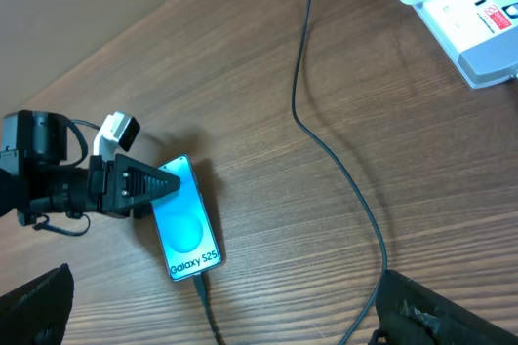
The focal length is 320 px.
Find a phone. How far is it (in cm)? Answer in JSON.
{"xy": [191, 252], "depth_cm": 36.8}
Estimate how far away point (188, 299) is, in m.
0.374
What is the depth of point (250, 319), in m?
0.330
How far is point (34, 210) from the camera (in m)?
0.361
